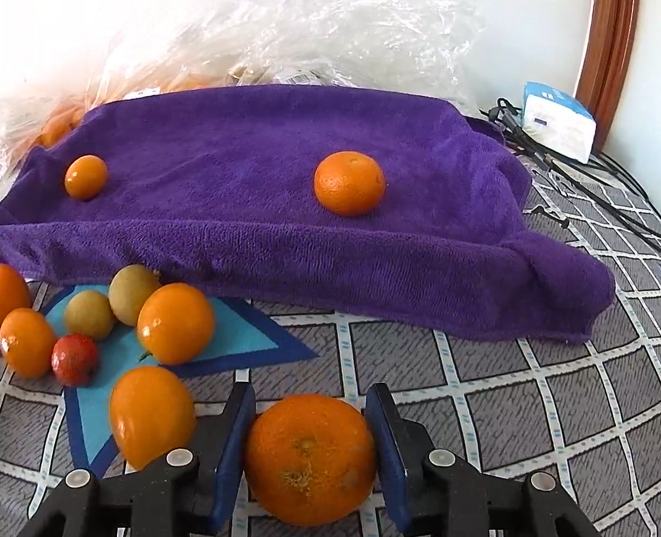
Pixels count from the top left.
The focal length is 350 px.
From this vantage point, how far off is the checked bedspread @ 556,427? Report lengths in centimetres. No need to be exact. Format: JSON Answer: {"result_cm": 11}
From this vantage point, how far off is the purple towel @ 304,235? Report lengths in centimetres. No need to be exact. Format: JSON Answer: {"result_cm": 13}
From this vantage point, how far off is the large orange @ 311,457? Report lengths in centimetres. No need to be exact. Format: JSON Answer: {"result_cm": 8}
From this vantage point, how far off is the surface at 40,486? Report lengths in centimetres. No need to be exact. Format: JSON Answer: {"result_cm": 8}
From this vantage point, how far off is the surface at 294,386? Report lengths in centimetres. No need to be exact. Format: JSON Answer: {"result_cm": 13}
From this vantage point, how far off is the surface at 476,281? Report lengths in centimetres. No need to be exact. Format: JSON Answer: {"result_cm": 13}
